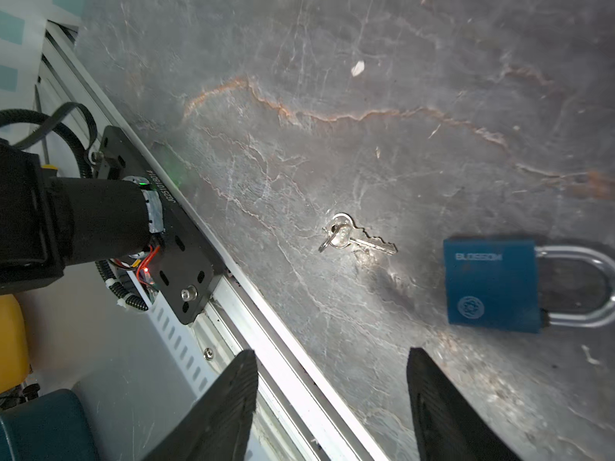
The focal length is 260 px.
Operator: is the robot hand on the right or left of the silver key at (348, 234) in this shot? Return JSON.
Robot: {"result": "left"}
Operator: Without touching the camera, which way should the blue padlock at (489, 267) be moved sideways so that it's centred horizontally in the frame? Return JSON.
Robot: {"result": "left"}
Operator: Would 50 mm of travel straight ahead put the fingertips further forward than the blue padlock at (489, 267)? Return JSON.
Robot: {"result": true}
